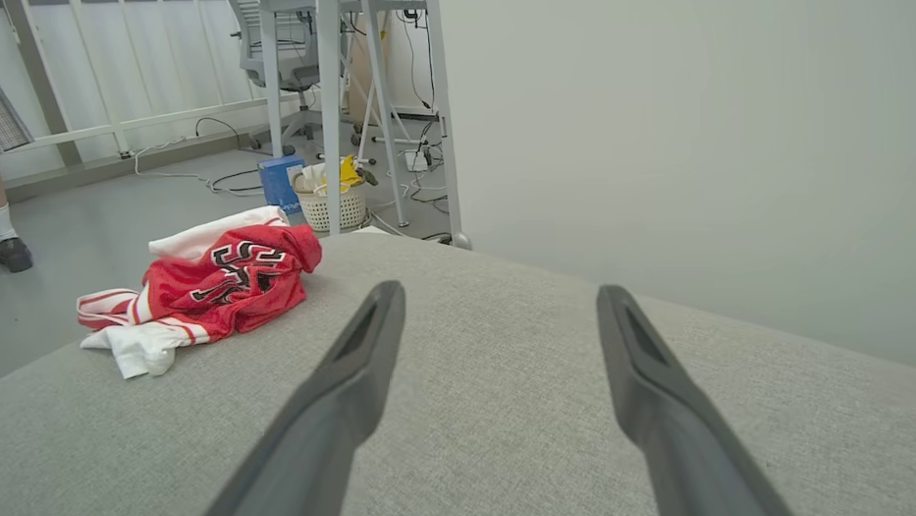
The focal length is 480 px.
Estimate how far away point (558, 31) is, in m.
0.620
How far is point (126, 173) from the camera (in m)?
2.612
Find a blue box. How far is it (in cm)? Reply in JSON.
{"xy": [276, 169], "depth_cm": 172.8}
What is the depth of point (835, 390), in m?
0.306
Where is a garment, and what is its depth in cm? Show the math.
Position in the image: (220, 285)
Endpoints: (82, 344), (312, 232)
Apparent size = sqrt((312 - 82)^2 + (344 - 232)^2) = 256 px
Real size ≈ 22.9 cm
Distance from the camera = focal length * real size / apparent size = 480 * 22.9 / 256 = 42.9 cm
